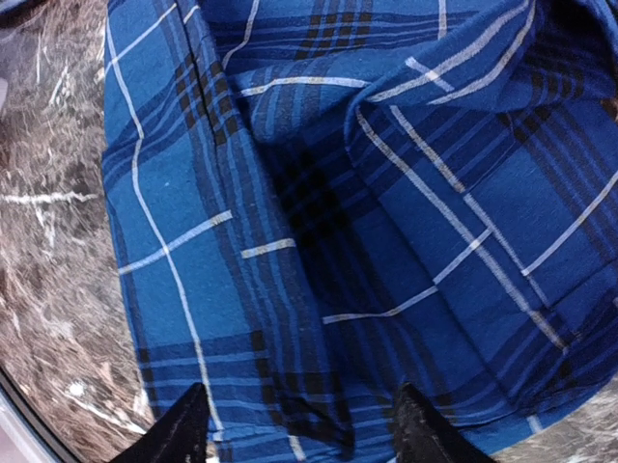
Is the spot at (x=213, y=98) located more distant from the camera compared to the spot at (x=60, y=303)? Reply YES or NO.
NO.

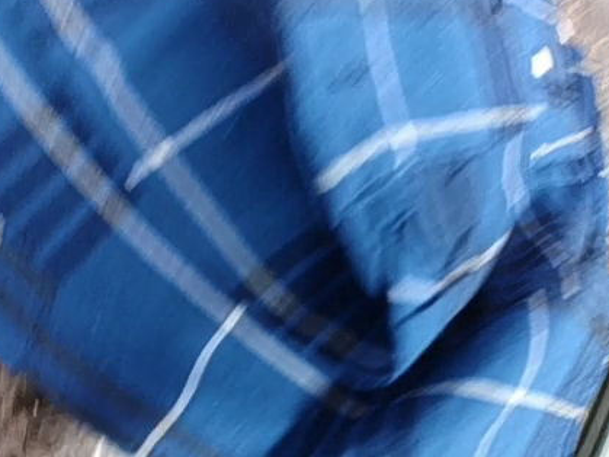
Is the spot at (x=63, y=175) located more distant from the camera compared to the spot at (x=567, y=108)? Reply YES or NO.
NO.

